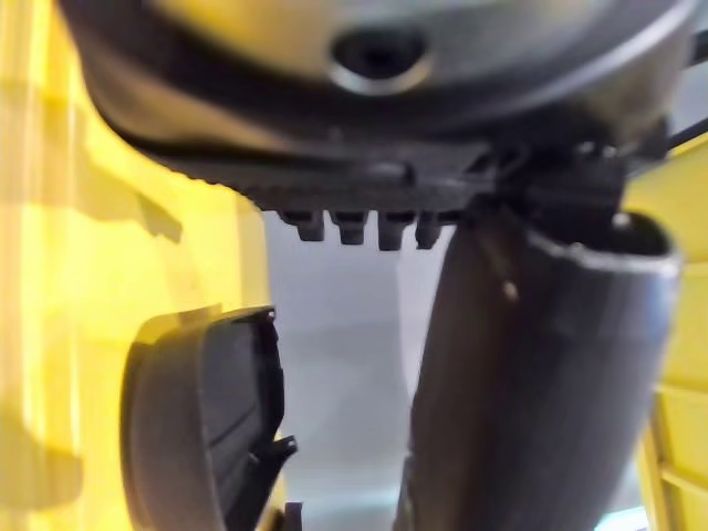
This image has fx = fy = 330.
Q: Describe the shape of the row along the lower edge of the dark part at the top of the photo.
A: Short, blocky teeth with gaps
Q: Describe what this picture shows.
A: A blurry close-up shows dark mechanical-looking parts, including a thick cylinder and a row of short teeth, between yellow surfaces with a pale grey area behind.
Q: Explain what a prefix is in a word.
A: A prefix is a group of letters added to the start of a word to change its meaning.
Q: The spot at pixel (172, 214) is how far from the camera (cm)? Answer in a sentence.
A: I'd say 21.3 cm.
Q: please estimate depth for the housing @ (205, 420)
Answer in cm. Tell me briefly.
A: Around 14.9 cm.
Q: What's the distance between the spot at pixel (65, 344) and the housing @ (205, 420) (cm)? Answer in a sentence.
A: The distance is about 6.2 cm.
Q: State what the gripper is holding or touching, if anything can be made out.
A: Nothing clearly visible
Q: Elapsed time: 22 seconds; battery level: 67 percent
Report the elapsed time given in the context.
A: The elapsed time is 22 seconds.
